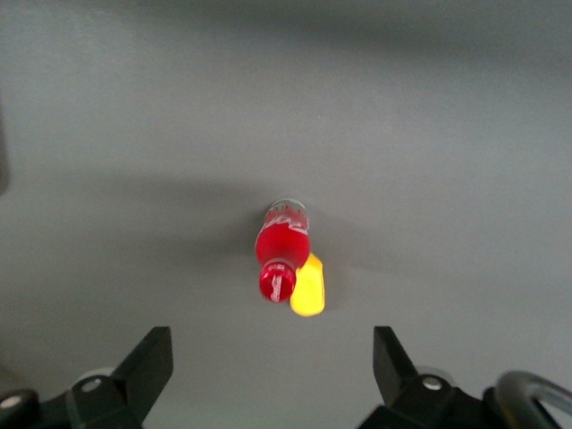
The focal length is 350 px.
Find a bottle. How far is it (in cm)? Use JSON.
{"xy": [282, 240], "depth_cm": 29.2}
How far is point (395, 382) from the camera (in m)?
0.107
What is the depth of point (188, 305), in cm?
46.0
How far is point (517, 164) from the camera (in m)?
0.405
